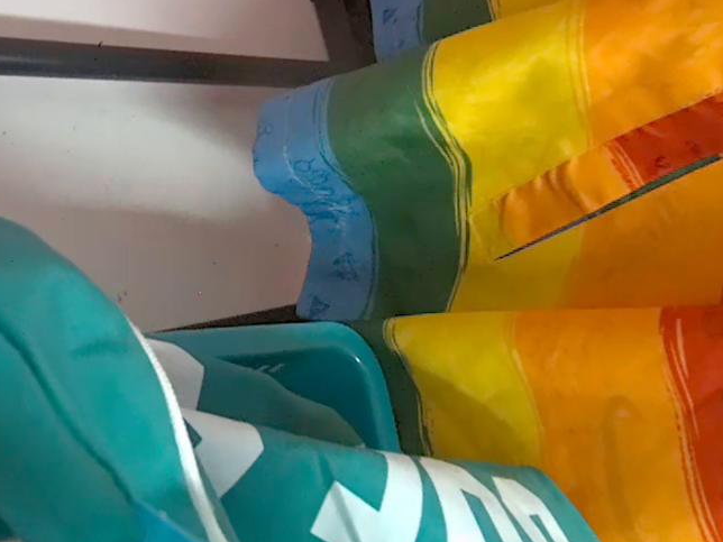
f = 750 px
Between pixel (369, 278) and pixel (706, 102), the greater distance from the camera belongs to pixel (369, 278).
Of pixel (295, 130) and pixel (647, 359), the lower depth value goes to pixel (647, 359).
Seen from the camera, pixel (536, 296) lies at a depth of 36.2 cm.
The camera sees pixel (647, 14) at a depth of 29.4 cm.
